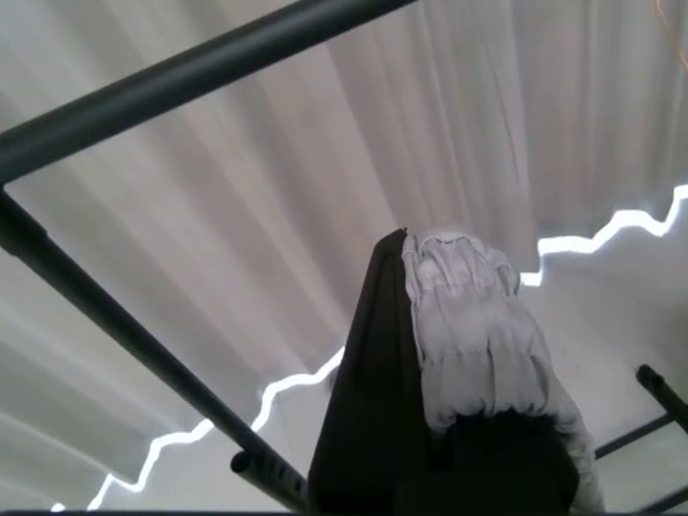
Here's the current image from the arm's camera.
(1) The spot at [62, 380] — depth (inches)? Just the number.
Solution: 47.6
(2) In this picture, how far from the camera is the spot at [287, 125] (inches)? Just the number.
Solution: 37.9
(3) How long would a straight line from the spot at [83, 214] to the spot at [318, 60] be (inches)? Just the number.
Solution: 21.9
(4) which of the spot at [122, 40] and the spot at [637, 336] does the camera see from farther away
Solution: spot at [637, 336]
